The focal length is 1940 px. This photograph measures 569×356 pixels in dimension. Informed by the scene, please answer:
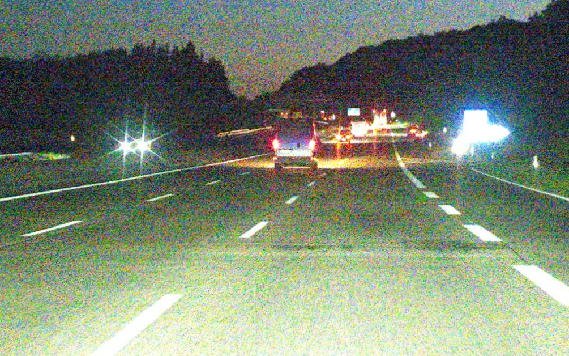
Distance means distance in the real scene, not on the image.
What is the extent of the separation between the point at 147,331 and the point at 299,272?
734 cm

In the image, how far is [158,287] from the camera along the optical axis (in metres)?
20.8

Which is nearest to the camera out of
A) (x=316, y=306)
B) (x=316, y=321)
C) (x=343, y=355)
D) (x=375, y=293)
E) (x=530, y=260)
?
(x=343, y=355)

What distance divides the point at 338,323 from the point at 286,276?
5570 millimetres

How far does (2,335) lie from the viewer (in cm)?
1573

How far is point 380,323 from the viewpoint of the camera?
1660 cm

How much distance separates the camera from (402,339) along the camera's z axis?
1541cm

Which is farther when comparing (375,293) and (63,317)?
(375,293)

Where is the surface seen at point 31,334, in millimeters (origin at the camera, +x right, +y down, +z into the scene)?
(-2040, 1255, 15778)

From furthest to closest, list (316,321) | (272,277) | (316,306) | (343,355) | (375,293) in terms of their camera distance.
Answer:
1. (272,277)
2. (375,293)
3. (316,306)
4. (316,321)
5. (343,355)

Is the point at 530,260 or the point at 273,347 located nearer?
the point at 273,347

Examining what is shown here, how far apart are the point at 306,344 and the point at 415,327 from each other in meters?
1.54

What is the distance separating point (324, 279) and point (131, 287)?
234 centimetres

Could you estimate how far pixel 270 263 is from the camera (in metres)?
24.7

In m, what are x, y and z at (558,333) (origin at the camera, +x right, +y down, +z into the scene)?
(2.23, 1.26, 15.73)

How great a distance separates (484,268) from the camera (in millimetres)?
23828

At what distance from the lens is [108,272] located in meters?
22.9

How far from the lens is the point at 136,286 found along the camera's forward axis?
68.0 ft

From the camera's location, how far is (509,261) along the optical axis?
25.1 metres

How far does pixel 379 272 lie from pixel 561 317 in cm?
606

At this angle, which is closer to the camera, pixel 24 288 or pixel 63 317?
pixel 63 317

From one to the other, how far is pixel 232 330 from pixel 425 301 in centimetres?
342

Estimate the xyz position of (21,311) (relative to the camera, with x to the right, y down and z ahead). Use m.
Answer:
(-2.40, 1.21, 17.84)
